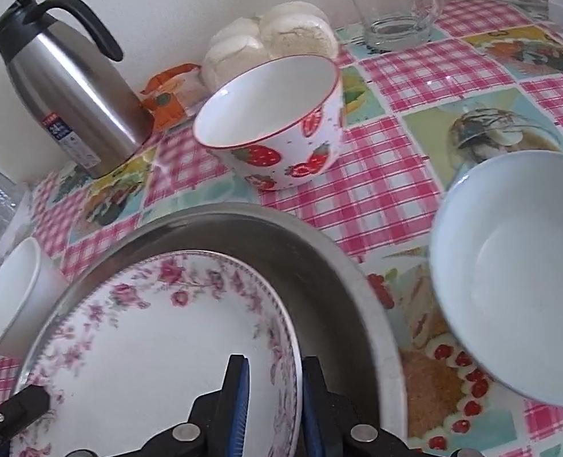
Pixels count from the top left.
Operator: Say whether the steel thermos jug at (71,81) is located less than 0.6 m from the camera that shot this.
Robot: yep
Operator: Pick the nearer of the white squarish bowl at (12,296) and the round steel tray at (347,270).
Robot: the round steel tray
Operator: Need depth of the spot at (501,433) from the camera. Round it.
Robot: 11 cm
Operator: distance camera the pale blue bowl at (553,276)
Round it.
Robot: 13 cm
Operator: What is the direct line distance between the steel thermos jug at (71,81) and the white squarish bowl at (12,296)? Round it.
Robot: 26 cm
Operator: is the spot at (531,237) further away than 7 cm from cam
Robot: yep
